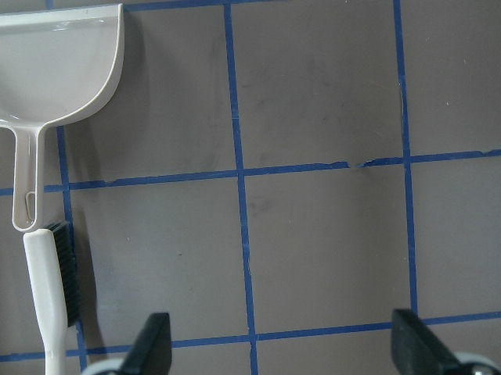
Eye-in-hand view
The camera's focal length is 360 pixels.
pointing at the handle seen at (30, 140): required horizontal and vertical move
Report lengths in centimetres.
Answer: left 29.1 and up 9.0
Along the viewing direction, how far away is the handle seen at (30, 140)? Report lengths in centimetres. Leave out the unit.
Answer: 45.1
